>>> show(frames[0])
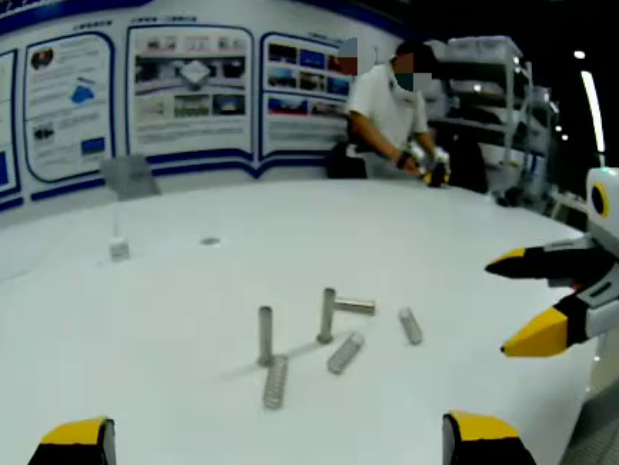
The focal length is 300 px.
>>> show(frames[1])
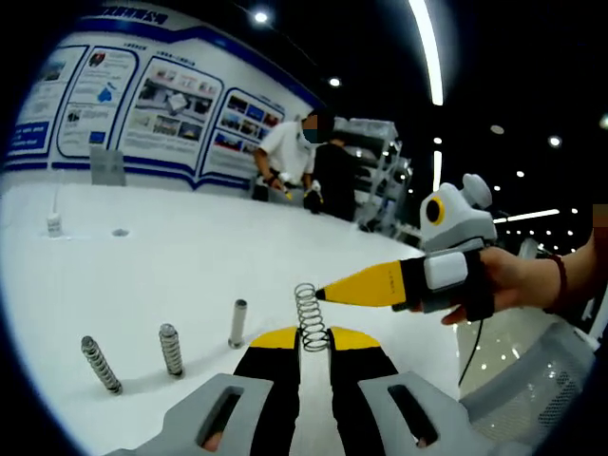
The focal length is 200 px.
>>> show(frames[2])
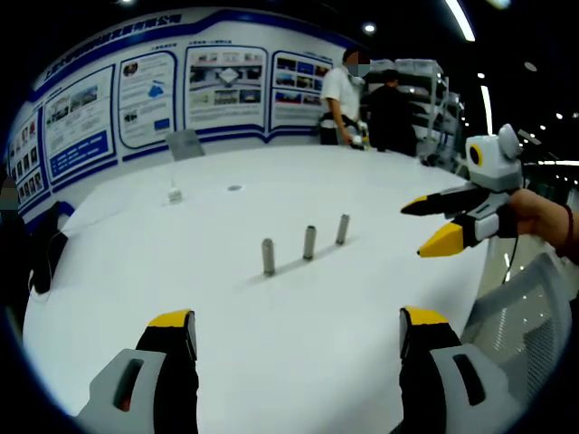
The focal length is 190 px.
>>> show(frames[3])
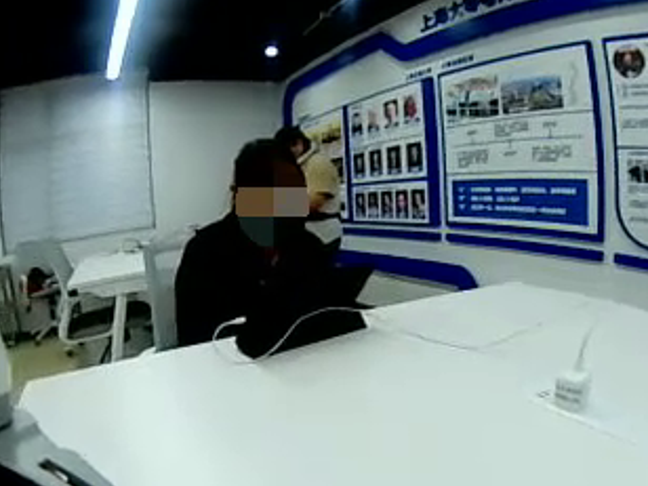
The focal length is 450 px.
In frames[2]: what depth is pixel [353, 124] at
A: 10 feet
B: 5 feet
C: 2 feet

B

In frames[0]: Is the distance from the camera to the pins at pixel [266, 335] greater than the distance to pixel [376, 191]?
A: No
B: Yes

A

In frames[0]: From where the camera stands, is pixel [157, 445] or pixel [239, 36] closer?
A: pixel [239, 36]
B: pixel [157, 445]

B

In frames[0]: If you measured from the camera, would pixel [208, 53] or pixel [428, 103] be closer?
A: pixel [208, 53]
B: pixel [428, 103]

A

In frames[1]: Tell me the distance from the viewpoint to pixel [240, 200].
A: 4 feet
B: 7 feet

A

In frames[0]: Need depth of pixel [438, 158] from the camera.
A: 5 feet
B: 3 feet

A

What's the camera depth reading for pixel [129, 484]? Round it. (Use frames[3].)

1 foot

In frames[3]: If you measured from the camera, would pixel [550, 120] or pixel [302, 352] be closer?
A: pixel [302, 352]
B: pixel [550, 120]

A

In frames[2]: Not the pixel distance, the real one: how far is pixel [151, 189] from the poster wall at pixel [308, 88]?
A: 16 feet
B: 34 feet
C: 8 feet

C

